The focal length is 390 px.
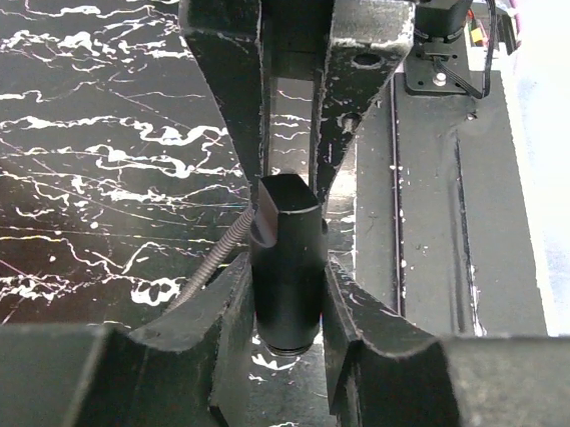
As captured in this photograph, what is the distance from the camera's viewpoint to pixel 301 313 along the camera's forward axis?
12.5cm

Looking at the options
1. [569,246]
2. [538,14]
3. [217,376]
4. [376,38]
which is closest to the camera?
[217,376]

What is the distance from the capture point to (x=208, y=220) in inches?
15.10

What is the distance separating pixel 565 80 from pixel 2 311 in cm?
62.2

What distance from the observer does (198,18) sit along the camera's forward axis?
0.104 metres

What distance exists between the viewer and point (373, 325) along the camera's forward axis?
0.084 meters

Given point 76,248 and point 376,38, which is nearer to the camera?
point 376,38

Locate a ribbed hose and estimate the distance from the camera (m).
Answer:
(216, 255), 0.360 m

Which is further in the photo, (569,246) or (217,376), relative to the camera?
(569,246)

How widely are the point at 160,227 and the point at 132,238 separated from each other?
1.13 inches

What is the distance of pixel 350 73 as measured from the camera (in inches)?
4.50

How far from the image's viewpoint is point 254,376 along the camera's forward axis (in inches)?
12.79

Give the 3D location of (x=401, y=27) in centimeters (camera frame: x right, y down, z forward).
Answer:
(3.1, -4.9, 10.2)

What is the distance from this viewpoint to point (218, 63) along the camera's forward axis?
11.6 cm

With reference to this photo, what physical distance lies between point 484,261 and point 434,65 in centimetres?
22.6

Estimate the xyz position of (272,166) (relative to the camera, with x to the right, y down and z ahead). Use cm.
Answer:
(-1.2, -4.8, 40.3)

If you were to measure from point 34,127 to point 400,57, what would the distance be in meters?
0.462

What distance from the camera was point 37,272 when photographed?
1.223 feet

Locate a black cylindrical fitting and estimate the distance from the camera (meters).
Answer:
(291, 260), 0.115 meters
